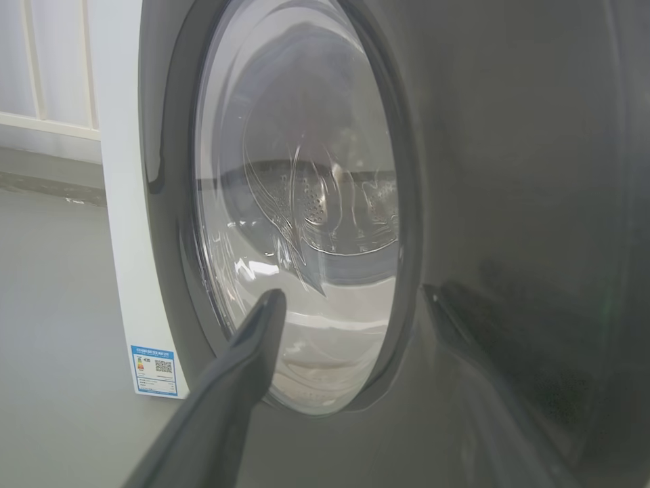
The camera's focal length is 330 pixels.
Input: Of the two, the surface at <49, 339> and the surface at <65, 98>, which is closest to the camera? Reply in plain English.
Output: The nearer one is the surface at <49, 339>.
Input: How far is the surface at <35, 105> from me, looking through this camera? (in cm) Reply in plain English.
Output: 131.8cm from the camera.
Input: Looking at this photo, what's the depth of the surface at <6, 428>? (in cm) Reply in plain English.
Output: Looks like 55.5cm.
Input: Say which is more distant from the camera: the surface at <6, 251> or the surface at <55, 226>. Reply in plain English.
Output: The surface at <55, 226> is deeper.
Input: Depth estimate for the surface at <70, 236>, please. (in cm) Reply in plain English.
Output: Close to 114.3cm.
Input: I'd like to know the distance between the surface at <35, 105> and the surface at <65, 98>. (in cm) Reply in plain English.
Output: They're about 12.2cm apart.
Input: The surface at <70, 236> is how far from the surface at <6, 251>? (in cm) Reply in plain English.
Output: They're about 16.7cm apart.
